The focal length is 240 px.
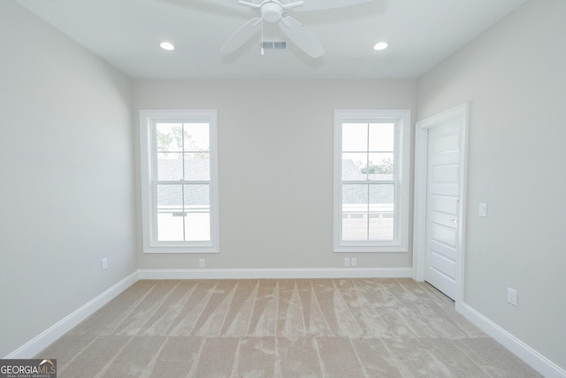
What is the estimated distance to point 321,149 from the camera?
3326 mm

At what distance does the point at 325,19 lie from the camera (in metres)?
2.04

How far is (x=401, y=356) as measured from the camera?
1.92 metres

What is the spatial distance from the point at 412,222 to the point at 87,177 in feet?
13.1

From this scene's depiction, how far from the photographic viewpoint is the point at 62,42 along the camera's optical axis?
222 centimetres

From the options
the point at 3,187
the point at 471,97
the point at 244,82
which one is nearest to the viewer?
the point at 3,187

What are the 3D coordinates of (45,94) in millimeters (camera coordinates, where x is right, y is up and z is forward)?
(-2035, 811, 2055)

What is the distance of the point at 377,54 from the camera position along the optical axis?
103 inches

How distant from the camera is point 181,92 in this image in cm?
328

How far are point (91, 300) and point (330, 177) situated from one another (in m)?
3.11

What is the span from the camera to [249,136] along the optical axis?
10.9 feet

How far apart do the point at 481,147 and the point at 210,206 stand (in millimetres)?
3138

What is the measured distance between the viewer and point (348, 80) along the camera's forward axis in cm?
328

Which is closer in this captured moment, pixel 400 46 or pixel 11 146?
pixel 11 146

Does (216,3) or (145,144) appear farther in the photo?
(145,144)

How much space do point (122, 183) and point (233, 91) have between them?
1.88m

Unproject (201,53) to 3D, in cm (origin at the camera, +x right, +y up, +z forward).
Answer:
(-88, 146, 259)

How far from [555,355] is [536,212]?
0.99 metres

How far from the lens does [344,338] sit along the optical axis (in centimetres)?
212

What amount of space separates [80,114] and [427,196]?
13.6 ft

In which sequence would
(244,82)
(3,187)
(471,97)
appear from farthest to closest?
(244,82) > (471,97) > (3,187)

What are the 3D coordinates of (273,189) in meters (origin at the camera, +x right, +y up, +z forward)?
(-0.13, 0.00, 3.35)

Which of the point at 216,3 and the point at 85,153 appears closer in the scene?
the point at 216,3
